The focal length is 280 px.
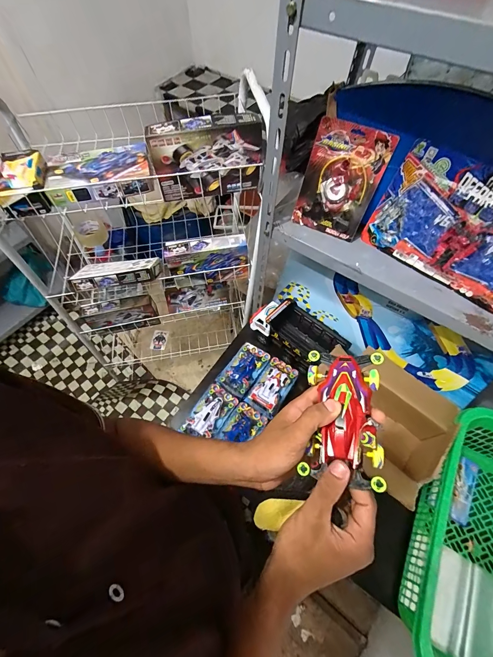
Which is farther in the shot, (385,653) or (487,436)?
(385,653)

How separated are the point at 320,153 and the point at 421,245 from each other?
0.280 m

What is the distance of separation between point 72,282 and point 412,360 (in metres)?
1.047

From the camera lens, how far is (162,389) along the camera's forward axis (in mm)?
1616

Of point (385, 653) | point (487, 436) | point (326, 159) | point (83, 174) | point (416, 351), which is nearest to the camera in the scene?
point (326, 159)

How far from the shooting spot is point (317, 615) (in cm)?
119.0

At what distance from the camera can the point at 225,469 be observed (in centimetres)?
32.6

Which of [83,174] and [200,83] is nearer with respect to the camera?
[83,174]

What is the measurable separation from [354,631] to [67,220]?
76.65 inches

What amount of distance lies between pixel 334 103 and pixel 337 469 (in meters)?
0.613

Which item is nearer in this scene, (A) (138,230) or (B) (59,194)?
(B) (59,194)

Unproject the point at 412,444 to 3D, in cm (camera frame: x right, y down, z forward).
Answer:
(49.3, 34.7, 83.9)

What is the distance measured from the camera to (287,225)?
0.675 metres

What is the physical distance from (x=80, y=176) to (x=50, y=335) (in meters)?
1.496

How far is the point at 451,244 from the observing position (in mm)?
533

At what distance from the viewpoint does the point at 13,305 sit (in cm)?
167.1

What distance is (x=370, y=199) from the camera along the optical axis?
0.594 meters

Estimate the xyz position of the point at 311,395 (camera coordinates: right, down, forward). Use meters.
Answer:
(0.077, 0.079, 0.334)

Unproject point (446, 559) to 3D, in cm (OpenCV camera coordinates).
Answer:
(49.3, 56.9, 69.4)

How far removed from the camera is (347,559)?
0.861 feet

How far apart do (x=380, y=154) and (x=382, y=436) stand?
78.4 centimetres

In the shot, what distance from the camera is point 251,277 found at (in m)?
0.894

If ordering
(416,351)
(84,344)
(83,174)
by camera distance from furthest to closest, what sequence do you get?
(84,344) → (416,351) → (83,174)
